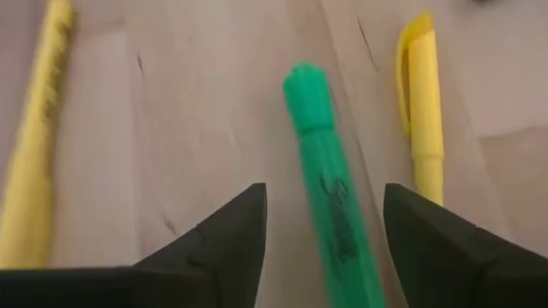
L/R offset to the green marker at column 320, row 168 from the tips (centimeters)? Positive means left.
0.2
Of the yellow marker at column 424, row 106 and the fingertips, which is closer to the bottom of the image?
the fingertips
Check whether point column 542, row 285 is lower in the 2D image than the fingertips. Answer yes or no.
yes
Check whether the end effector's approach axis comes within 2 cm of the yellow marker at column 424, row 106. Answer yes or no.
no
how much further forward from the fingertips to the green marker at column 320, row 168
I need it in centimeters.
1.5
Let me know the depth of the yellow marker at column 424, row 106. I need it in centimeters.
13.4
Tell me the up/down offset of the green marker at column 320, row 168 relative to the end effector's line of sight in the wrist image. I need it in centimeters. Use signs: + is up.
0.3
